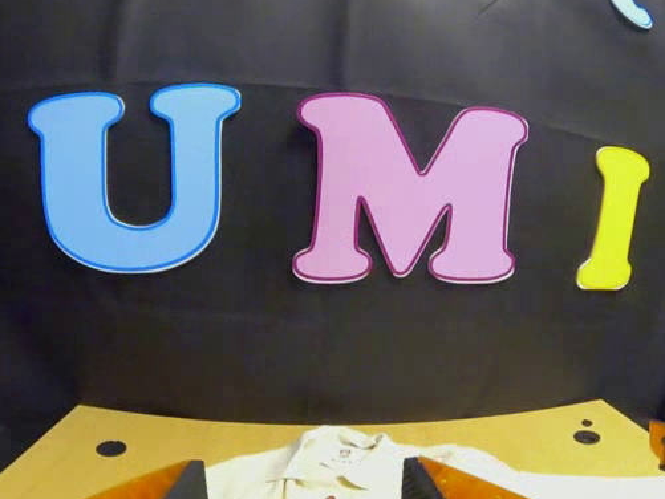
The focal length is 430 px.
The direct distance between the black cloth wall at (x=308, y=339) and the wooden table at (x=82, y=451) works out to 458 millimeters.
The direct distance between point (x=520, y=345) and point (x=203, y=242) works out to 563 millimeters.
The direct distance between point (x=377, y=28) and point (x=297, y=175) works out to 284 millimeters.
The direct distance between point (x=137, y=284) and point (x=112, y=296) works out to 55 millimeters.
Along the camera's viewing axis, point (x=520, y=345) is 676 millimeters out.
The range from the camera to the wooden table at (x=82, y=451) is 550 millimeters.
